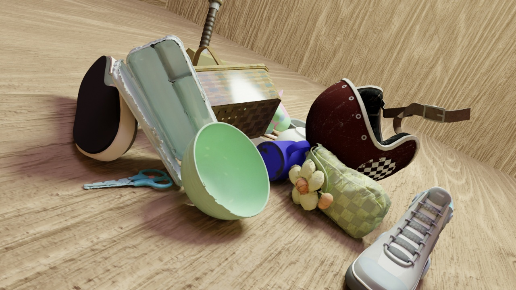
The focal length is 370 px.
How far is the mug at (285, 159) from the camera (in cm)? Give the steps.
Opposite edges: (256, 147), (310, 147)
True span ≈ 10.9 cm
Span in the image = 310 - 256 = 54 px
Depth = focal length * true span / span in the image = 370 * 10.9 / 54 = 74.7 cm
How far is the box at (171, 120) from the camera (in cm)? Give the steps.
Opposite edges: (112, 66), (182, 183)
True span ≈ 21.1 cm
Span in the image = sqrt((182 - 112)^2 + (183 - 66)^2) = 136 px
Depth = focal length * true span / span in the image = 370 * 21.1 / 136 = 57.4 cm
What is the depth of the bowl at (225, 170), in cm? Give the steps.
Opposite edges: (225, 122), (225, 219)
True span ≈ 14.6 cm
Span in the image = 219 - 122 = 97 px
Depth = focal length * true span / span in the image = 370 * 14.6 / 97 = 55.7 cm
